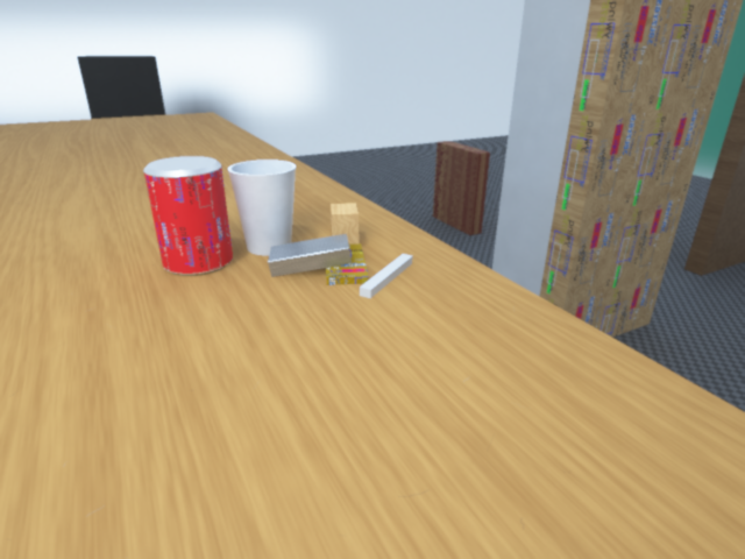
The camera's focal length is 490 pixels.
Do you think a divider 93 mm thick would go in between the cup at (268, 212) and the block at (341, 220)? No
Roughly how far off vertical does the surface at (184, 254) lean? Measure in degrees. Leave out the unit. 0
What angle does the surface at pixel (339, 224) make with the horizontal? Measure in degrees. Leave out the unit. 90
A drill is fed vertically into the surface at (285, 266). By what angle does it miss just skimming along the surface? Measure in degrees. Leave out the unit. 0
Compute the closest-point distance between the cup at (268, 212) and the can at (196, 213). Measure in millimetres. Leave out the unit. 11
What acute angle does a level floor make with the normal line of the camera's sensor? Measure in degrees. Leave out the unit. 26
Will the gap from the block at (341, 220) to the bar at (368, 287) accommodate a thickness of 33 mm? Yes
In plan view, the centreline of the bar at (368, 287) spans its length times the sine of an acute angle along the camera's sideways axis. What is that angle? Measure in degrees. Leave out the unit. 29
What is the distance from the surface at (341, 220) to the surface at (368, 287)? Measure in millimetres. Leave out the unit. 124
